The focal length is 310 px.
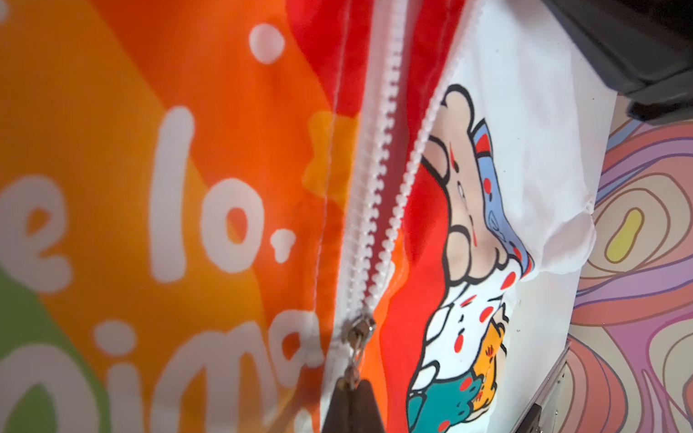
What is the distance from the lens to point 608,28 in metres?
0.11

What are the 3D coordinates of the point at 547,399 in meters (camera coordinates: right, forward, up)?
(0.338, 0.508, -0.288)

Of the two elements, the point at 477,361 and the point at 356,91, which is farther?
the point at 477,361

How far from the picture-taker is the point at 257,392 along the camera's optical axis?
8.4 centimetres

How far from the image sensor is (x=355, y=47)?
68mm

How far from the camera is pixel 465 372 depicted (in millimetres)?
182

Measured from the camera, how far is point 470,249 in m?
0.15

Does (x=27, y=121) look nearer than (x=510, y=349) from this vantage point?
Yes

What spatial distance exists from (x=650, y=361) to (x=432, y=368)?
61.9cm

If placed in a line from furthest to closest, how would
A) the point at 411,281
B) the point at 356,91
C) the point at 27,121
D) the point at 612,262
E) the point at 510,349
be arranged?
the point at 612,262 → the point at 510,349 → the point at 411,281 → the point at 356,91 → the point at 27,121

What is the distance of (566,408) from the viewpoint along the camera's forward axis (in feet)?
2.04

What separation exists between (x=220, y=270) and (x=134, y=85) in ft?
0.12

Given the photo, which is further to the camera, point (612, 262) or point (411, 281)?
point (612, 262)

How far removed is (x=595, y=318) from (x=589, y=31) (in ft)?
2.09

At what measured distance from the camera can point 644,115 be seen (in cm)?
14.5

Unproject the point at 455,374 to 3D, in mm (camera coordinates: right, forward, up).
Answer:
(63, 176, -86)

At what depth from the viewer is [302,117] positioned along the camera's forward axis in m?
0.07

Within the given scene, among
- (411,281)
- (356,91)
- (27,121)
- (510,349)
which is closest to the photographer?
(27,121)

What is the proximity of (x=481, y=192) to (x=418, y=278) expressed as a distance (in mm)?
64

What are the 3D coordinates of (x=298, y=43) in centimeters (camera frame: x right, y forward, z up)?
(-1.0, 6.3, 3.3)

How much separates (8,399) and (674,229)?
731 mm

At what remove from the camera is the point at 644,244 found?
515 mm

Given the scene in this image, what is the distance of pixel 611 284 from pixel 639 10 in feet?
2.01
